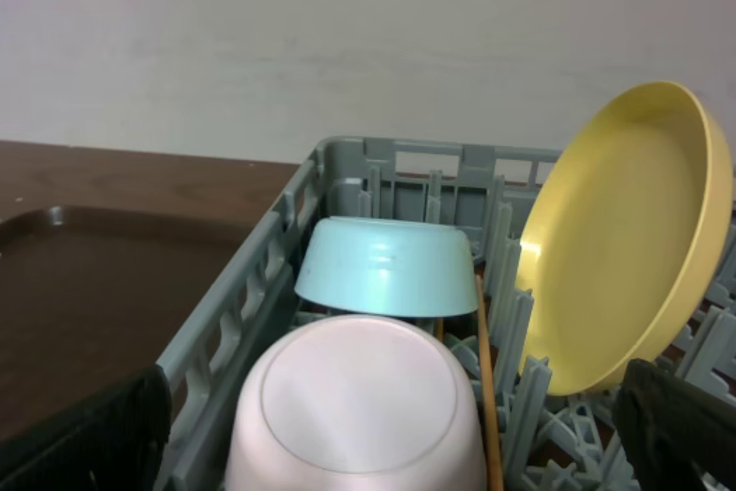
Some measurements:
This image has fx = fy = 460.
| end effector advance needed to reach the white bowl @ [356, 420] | 6 cm |
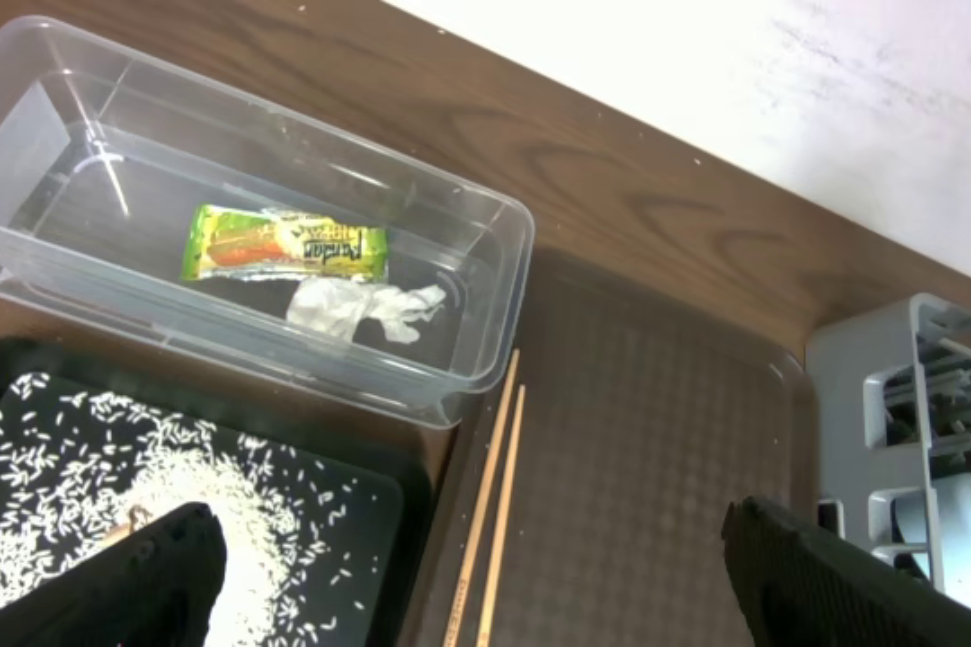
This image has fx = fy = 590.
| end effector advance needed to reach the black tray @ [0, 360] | 23 cm |
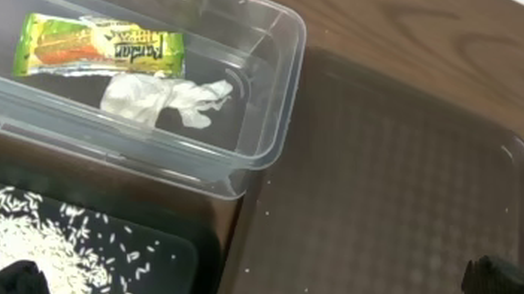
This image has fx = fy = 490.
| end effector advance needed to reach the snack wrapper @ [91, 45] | 32 cm |
